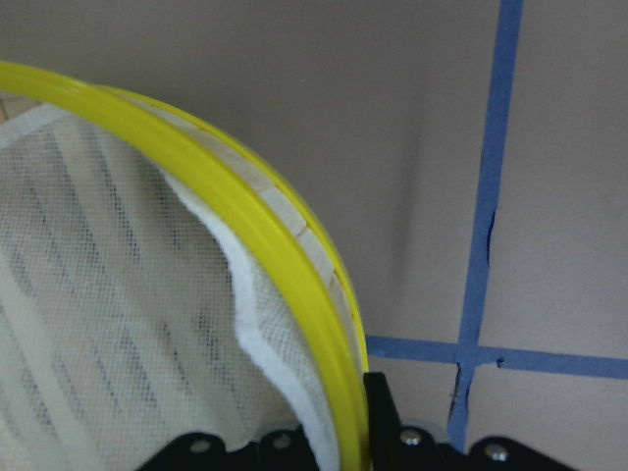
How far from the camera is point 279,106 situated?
0.638 feet

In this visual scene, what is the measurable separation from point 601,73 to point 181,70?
0.599ft

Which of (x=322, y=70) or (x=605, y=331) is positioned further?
(x=605, y=331)

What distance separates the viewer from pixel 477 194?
203mm

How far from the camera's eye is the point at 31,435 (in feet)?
0.56

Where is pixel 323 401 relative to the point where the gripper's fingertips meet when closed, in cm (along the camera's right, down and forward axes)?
(-1.0, -1.7, -4.4)

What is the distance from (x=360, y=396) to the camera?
11.9 centimetres

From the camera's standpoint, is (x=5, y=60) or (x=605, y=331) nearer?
(x=5, y=60)

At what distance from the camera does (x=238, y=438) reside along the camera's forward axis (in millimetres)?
172

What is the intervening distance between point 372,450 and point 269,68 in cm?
15.1

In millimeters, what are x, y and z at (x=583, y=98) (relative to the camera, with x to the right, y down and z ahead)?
(116, -59, 200)

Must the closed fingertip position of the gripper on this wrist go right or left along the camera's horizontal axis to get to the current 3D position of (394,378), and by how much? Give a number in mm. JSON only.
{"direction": "right", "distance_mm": 24}

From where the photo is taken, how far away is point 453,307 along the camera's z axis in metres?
0.21

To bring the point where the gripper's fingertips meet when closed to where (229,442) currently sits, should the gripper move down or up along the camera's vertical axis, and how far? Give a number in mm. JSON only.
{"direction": "down", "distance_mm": 20}

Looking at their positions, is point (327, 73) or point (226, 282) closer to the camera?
point (226, 282)

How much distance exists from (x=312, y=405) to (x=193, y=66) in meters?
0.15

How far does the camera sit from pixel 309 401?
0.12 metres

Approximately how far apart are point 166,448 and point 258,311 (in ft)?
0.12

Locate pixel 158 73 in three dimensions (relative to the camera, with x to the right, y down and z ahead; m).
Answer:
(-0.068, -0.067, 0.190)

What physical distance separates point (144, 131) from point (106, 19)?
0.364ft

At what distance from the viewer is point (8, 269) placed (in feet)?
0.54

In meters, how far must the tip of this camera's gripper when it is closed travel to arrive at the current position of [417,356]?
0.06

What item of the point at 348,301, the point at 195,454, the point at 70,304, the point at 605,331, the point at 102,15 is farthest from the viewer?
the point at 605,331

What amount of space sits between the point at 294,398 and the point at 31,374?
0.12 metres

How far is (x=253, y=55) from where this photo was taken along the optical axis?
191 mm

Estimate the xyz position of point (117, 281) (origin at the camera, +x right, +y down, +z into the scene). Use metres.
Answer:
(-0.073, 0.018, 0.164)

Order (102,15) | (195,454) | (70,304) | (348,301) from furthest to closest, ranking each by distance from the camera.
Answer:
(102,15)
(70,304)
(348,301)
(195,454)
